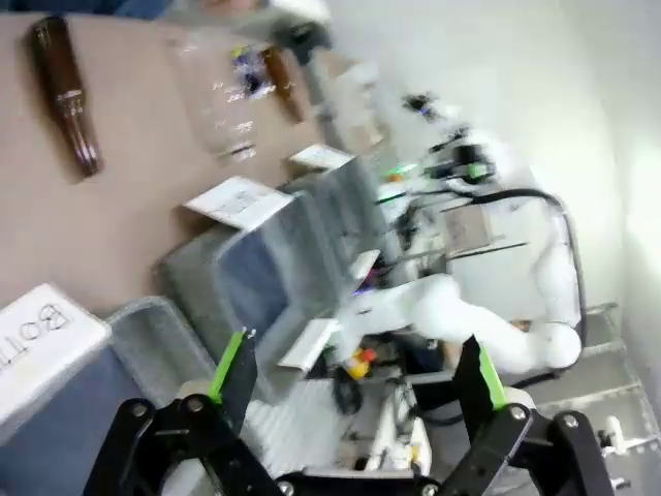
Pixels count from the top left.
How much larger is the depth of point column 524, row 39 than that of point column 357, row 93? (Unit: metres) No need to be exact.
0.4
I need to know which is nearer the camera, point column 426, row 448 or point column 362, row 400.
point column 362, row 400
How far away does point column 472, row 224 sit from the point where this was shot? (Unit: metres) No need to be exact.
2.6
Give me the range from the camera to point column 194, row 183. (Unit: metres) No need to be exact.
0.5
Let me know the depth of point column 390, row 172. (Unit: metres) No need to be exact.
2.4
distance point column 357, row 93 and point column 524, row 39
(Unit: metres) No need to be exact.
1.7
